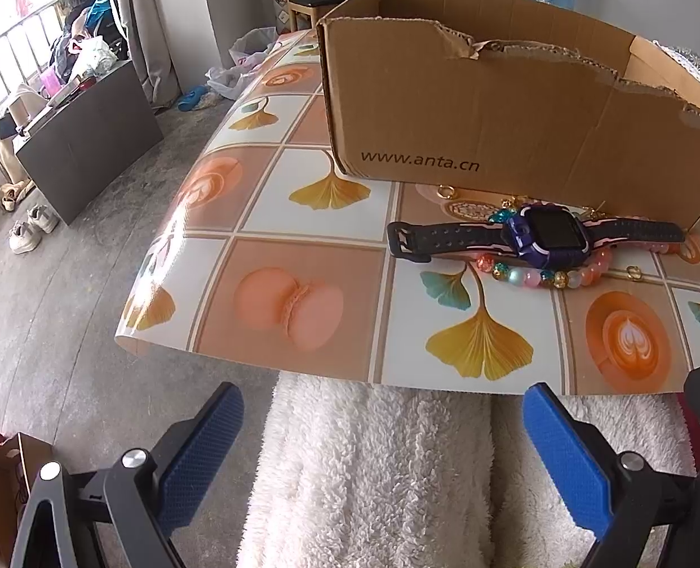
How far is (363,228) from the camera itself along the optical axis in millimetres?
210

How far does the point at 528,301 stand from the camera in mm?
172

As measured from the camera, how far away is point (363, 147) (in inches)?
8.40

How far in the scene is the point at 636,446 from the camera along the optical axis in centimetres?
13.1

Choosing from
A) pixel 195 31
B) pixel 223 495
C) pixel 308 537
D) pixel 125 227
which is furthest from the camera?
pixel 195 31

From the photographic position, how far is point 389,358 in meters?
0.16

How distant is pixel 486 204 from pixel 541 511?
197 mm

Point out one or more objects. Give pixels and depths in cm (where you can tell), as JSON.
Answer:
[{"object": "open cardboard box", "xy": [492, 117], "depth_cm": 17.3}, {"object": "beaded bracelet", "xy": [548, 274]}, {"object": "purple watch", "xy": [540, 232], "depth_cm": 17.7}, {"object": "white fluffy blanket", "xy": [379, 477], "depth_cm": 15.2}]

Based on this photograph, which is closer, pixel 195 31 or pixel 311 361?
pixel 311 361

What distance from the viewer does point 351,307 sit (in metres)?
0.18

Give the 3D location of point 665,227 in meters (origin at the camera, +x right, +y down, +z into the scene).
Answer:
(0.233, -0.045, 0.177)

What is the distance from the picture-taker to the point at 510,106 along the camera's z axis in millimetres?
164

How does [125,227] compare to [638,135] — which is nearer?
[638,135]

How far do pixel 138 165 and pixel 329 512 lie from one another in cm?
140.0

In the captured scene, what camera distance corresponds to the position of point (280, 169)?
9.83 inches

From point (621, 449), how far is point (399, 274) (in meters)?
0.17

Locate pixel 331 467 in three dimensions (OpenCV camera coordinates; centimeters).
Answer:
(-1.1, 9.2, 15.8)

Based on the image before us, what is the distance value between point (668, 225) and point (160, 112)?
185.2 centimetres
